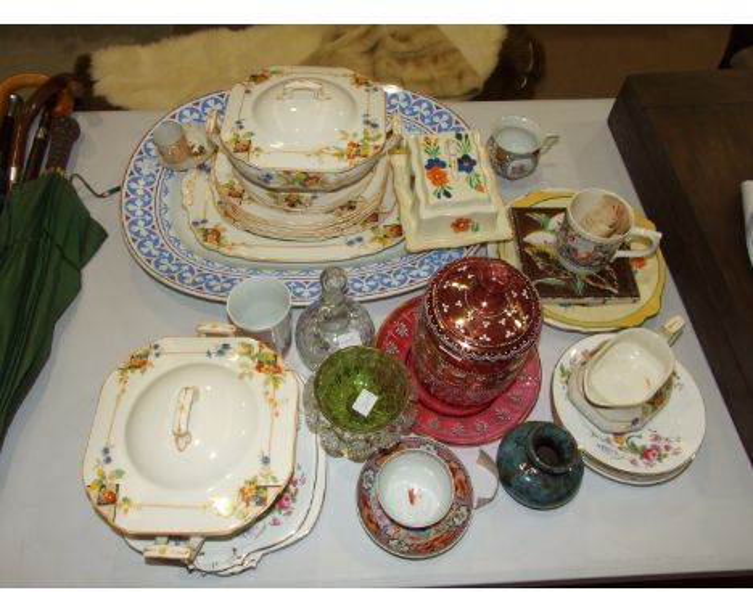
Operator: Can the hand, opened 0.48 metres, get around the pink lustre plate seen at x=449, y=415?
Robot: yes
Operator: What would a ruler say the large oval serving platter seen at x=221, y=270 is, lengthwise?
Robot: 0.461 metres
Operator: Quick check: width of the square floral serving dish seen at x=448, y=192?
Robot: 0.151 metres
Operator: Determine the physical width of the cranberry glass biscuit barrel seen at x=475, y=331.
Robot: 0.130 metres
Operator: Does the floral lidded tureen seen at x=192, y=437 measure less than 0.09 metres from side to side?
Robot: no
